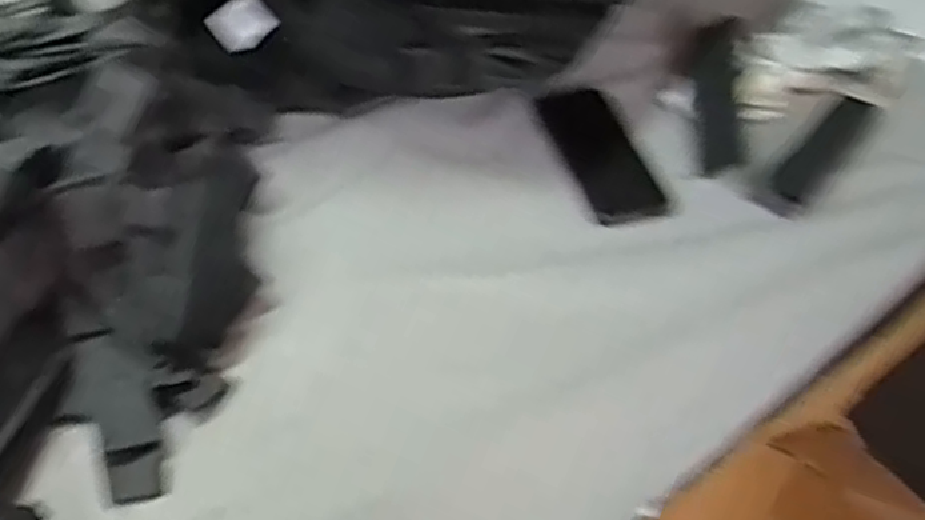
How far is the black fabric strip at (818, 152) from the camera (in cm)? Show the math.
Edges: (869, 102), (779, 200)
Actual size: about 12.0 cm
Size in the image = sqrt((869 - 779)^2 + (200 - 102)^2) = 133 px
Focal length: about 850 px
Depth = focal length * actual size / size in the image = 850 * 12.0 / 133 = 76.7 cm
